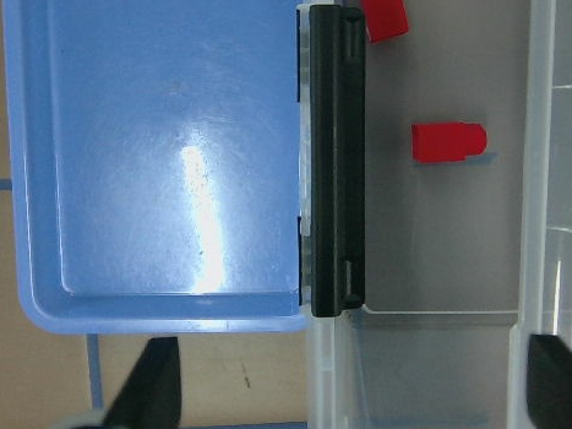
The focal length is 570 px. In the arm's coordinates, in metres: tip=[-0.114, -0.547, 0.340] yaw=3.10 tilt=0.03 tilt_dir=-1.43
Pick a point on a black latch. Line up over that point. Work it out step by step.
Black latch: at (336, 25)
Spot straight below the gripper: (336, 215)
Gap right in the picture ≈ 0.001 m
Gap up in the picture ≈ 0.108 m
Picture right, in the arm's axes = (cos(yaw), sin(yaw)) = (cos(3.10), sin(3.10)) = (-0.999, 0.042)
Picture up, in the arm's axes = (-sin(yaw), cos(yaw)) = (-0.042, -0.999)
Move = gap right · picture right + gap up · picture up = 0.001 · (-0.999, 0.042) + 0.108 · (-0.042, -0.999) = (-0.006, -0.108) m
Goal = tip + move = (-0.114, -0.547) + (-0.006, -0.108) = (-0.120, -0.655) m
Distance to move = √((-0.006)² + (-0.108)²) = 0.108 m
Lined up before the move (within 0.02 m)? 0.108 ≥ 0.02, so no
